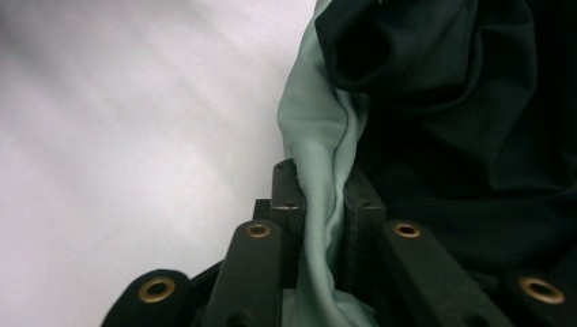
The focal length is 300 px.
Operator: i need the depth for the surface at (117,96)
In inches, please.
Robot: From the viewpoint of this photo, the surface at (117,96) is 5.7 inches away.
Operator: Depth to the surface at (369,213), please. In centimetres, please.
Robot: The distance between the lens and the surface at (369,213) is 7.4 centimetres.
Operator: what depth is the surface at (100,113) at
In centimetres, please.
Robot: The surface at (100,113) sits 13.8 centimetres from the camera.
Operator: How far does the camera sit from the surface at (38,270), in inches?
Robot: The surface at (38,270) is at a depth of 4.2 inches.
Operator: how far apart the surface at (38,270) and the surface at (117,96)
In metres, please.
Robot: The estimated distance from the surface at (117,96) to the surface at (38,270) is 0.081 metres.
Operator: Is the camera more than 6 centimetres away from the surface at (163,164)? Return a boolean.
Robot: true
